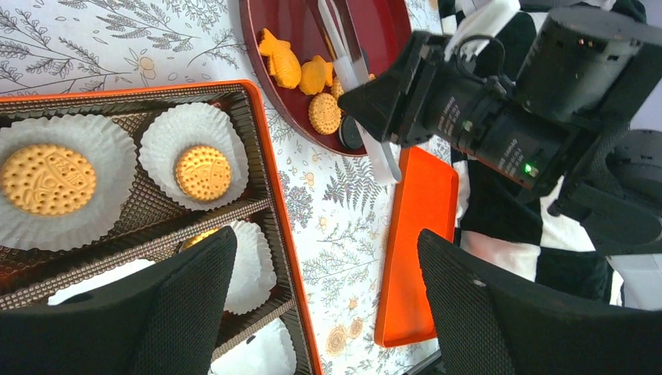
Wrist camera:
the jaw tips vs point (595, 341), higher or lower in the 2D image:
higher
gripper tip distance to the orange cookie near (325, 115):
27.2 centimeters
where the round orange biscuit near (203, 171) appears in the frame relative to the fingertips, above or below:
above
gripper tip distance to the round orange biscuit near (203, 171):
18.1 centimeters
